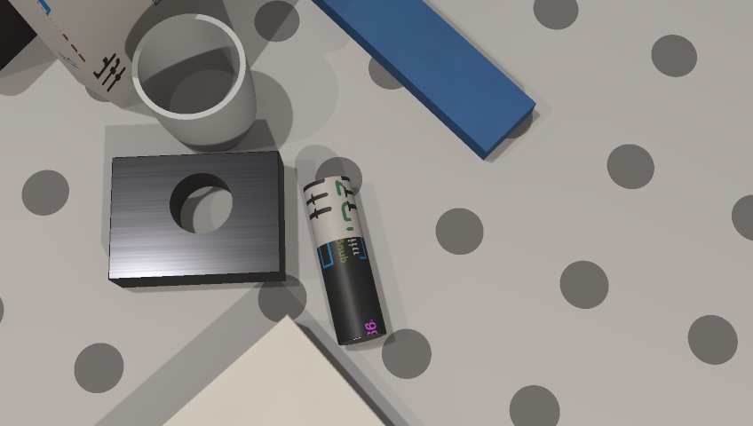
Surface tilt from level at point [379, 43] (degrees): 1
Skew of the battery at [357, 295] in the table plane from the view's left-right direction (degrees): 77
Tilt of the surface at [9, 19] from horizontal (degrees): 90
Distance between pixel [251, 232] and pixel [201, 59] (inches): 3.4
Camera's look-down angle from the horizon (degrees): 76
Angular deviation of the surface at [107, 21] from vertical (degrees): 0
